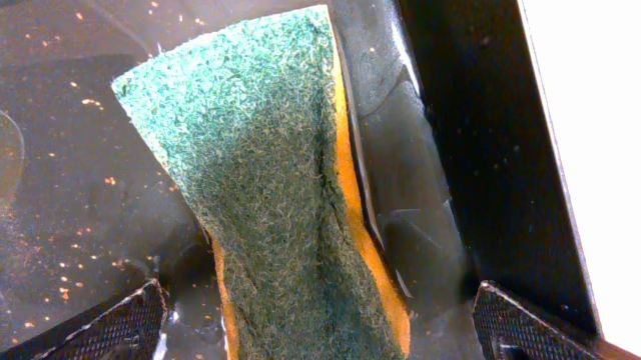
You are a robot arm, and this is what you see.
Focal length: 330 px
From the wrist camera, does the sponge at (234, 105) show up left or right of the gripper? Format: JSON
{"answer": "left"}
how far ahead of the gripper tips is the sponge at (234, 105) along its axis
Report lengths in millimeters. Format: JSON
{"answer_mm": 12}
